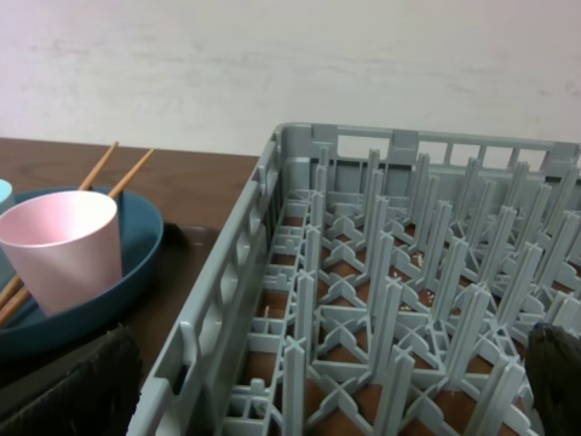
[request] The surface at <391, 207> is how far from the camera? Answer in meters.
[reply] 0.456 meters
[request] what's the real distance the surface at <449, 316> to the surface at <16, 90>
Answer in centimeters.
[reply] 68.4 centimeters
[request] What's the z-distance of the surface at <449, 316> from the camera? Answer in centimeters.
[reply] 30.6 centimeters
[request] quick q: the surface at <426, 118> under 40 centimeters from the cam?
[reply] no
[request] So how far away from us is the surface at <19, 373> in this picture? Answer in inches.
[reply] 11.1 inches
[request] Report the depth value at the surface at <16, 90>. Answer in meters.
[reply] 0.625 meters
